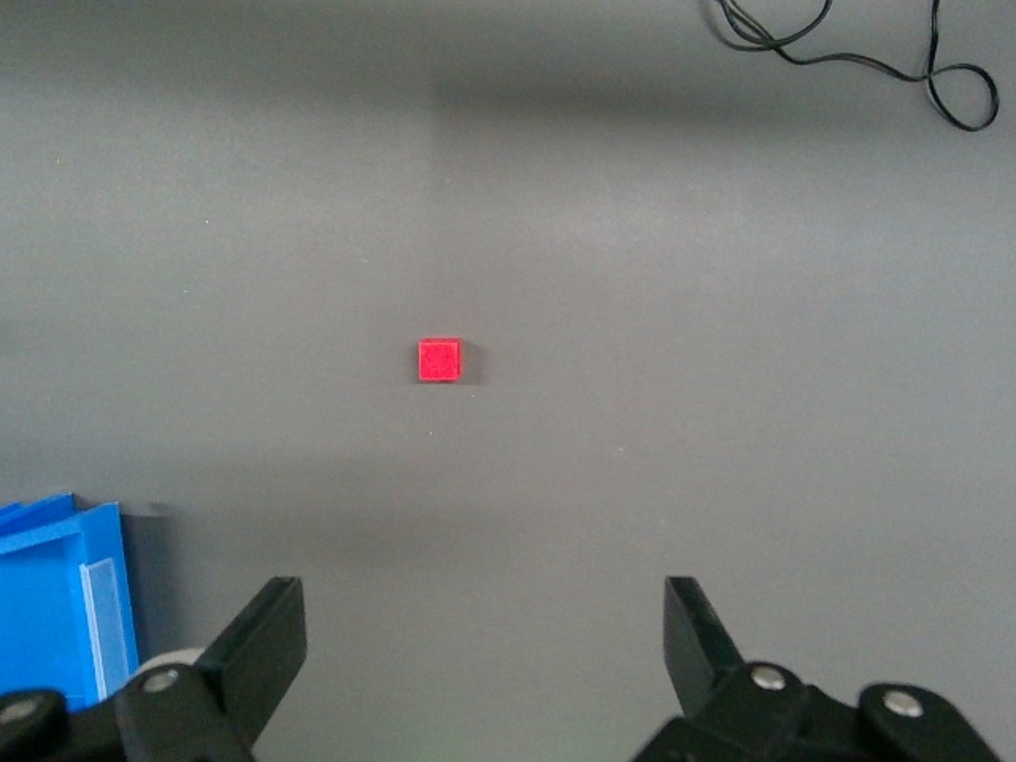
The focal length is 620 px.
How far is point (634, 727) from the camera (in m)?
0.67
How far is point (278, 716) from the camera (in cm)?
66.6
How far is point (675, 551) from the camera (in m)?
0.64
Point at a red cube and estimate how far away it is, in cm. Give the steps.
Pixel: (440, 359)
Endpoints: (418, 360), (461, 360)
Apparent span = 461 - 418 = 43 px
Real span ≈ 4.0 cm
Distance from the camera = focal length · real span / apparent span = 620 · 4.0 / 43 = 57.7 cm
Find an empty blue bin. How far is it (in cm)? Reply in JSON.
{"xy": [56, 610], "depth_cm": 63.0}
